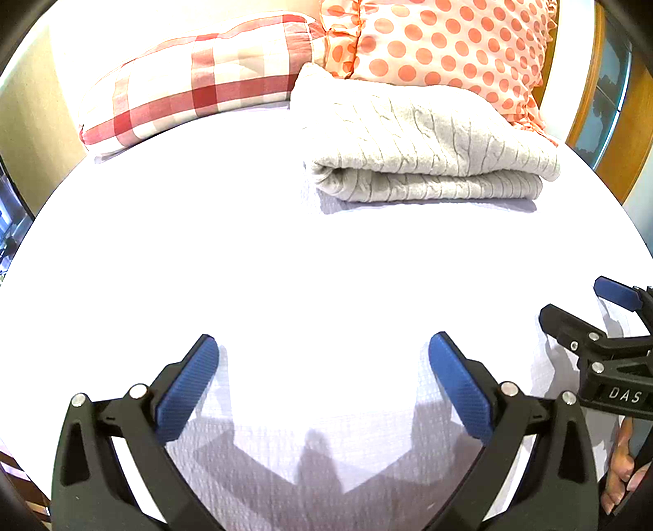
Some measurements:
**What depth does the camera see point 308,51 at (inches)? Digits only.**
10

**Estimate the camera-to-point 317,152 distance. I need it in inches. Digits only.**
5

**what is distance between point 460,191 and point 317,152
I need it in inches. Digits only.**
5

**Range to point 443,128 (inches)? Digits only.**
6

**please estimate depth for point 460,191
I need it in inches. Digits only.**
7

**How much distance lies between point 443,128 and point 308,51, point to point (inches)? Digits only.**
9

